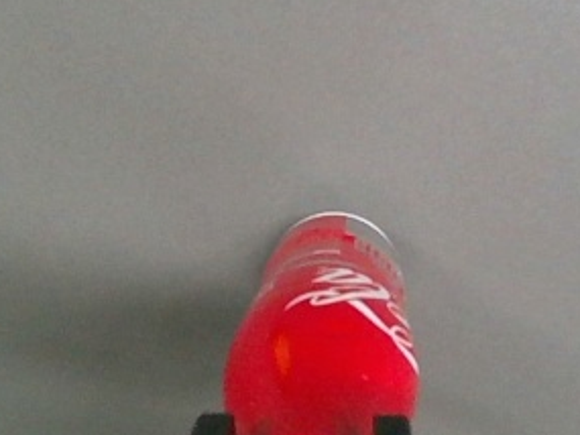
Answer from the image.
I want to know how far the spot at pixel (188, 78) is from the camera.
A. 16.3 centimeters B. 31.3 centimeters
B.

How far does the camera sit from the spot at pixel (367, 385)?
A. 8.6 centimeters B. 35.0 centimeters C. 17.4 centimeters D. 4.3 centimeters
C.

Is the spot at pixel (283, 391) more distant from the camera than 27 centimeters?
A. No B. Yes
A.

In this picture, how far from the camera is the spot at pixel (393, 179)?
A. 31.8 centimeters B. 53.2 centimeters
A.

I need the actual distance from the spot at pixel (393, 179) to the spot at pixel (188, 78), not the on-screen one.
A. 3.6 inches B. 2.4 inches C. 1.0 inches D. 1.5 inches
A.

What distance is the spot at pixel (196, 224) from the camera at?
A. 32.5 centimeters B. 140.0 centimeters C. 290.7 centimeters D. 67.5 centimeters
A.

